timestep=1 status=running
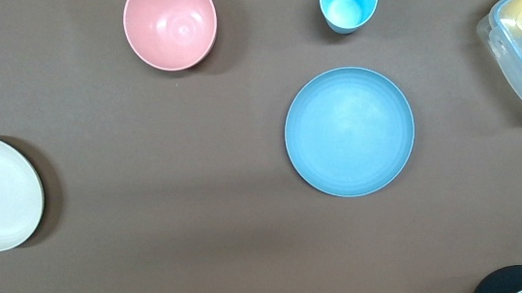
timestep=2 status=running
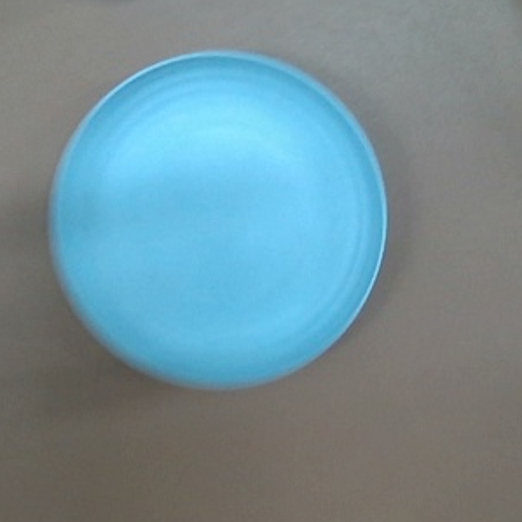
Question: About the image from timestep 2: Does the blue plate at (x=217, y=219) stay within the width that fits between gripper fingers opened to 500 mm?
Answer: Yes.

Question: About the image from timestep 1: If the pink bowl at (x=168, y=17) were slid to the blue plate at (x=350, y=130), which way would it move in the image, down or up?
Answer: down

